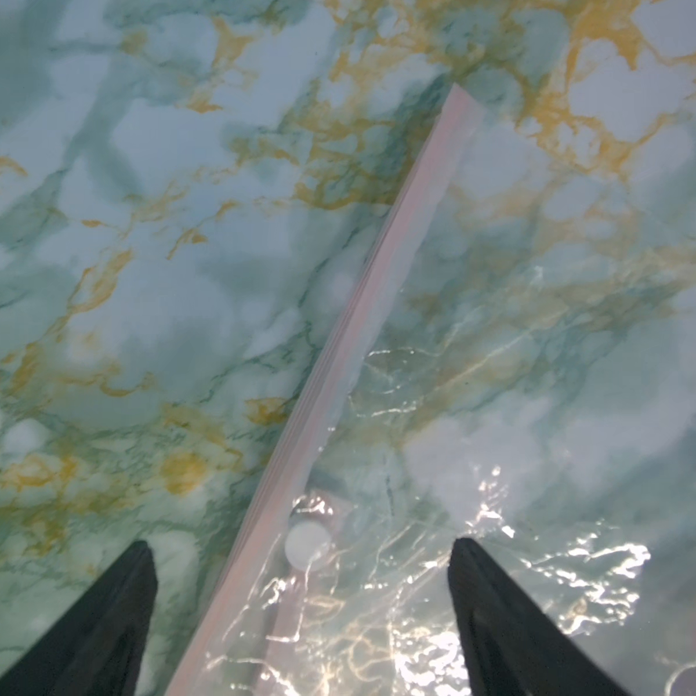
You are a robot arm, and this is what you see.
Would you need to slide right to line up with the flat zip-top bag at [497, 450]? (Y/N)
Y
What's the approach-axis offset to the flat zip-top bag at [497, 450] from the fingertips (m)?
The flat zip-top bag at [497, 450]: 0.04 m.
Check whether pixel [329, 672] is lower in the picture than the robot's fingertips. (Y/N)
Y.
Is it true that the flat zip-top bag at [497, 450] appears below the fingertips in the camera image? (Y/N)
N.
